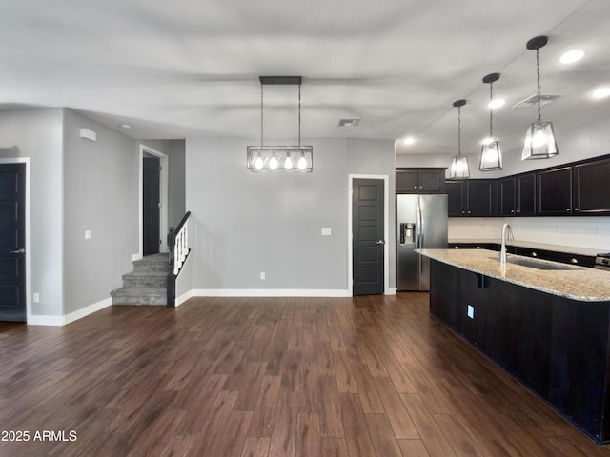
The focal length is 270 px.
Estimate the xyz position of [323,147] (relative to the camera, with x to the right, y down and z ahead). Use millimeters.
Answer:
(338, -1483, 4918)

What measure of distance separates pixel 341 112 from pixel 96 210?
4.00 m

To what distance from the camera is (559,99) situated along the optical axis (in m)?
3.38

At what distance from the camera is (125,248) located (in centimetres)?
482

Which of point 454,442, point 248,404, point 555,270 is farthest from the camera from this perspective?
point 555,270

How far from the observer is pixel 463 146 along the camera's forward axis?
550 cm

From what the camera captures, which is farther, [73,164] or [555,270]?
[73,164]

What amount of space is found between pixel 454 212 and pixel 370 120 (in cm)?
333

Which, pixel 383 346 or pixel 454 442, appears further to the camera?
pixel 383 346

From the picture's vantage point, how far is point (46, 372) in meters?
2.50

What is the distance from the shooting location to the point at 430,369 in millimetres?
2535

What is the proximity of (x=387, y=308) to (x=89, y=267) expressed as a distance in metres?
4.60

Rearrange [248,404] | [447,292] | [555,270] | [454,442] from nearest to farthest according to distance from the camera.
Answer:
1. [454,442]
2. [248,404]
3. [555,270]
4. [447,292]

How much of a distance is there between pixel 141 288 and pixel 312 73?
4321 millimetres

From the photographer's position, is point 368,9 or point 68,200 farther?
point 68,200

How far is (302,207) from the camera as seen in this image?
4.94m

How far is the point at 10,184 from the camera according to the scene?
3.66 m

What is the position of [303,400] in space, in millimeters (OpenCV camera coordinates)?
(-11, 1340, 2105)

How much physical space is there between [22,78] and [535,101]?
5722 mm

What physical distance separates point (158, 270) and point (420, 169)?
539 centimetres

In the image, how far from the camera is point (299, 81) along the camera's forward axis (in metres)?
2.85

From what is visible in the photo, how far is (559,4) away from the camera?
1.88m

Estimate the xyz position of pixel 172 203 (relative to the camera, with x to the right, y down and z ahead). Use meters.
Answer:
(-2.96, -0.57, 6.06)
